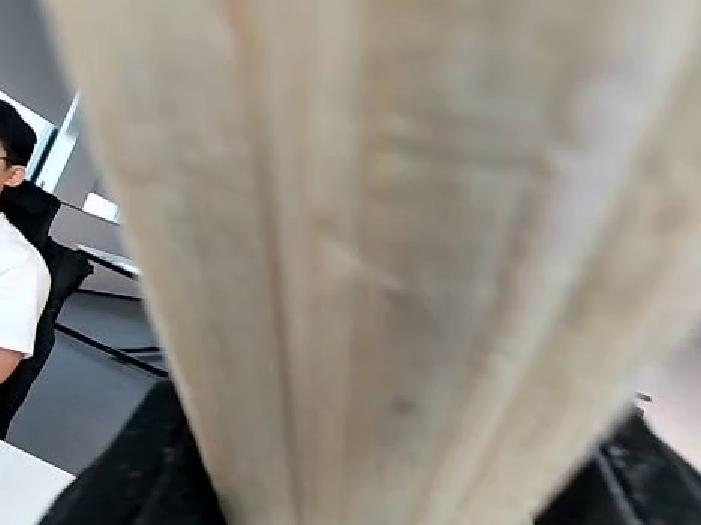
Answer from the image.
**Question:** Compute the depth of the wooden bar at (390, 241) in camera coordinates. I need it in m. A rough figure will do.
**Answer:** 0.04 metres

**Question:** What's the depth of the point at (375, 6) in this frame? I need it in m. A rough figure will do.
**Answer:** 0.04 metres

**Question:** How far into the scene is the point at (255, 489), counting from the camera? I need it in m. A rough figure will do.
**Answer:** 0.06 metres

